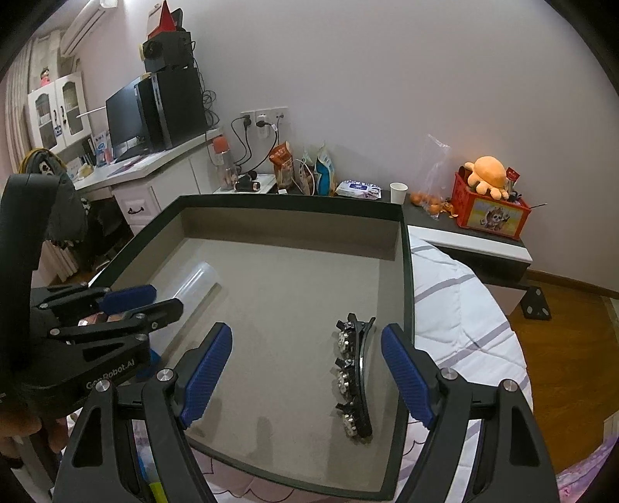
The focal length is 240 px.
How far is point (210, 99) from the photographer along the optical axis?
94.0 centimetres

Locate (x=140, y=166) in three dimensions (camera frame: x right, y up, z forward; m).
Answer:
(-0.628, 0.373, 0.691)

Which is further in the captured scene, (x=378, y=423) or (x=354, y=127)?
(x=354, y=127)

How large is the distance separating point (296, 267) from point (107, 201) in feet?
4.727

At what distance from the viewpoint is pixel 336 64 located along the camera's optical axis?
71.4 centimetres

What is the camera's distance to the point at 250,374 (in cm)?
16.2

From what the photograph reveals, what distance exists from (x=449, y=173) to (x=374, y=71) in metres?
0.546

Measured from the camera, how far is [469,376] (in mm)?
139

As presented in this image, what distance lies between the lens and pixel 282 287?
0.741ft

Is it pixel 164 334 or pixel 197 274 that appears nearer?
pixel 164 334

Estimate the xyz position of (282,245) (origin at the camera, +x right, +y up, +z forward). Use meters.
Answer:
(-0.026, 0.022, 0.270)

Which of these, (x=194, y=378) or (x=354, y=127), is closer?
(x=194, y=378)

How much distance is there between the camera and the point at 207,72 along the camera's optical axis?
834 mm

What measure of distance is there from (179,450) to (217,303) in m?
0.183

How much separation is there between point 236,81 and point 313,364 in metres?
1.219

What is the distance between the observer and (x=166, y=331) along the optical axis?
17.4 cm

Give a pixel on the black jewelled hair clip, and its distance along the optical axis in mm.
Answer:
(353, 381), 141 mm

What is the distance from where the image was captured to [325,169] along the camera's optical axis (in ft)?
2.957
